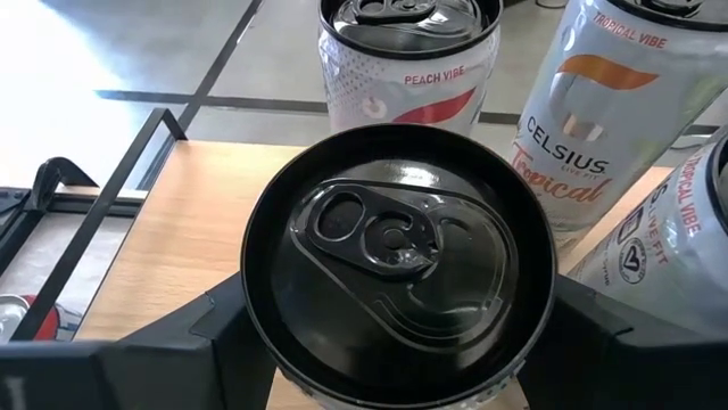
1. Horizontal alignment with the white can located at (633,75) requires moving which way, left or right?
right
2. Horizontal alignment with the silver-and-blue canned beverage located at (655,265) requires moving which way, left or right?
right
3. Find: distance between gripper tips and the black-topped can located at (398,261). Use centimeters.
about 4.2 centimeters
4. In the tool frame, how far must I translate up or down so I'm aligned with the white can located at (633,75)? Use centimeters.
up by 5.3 centimeters
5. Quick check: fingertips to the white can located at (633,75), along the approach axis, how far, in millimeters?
about 22 millimeters
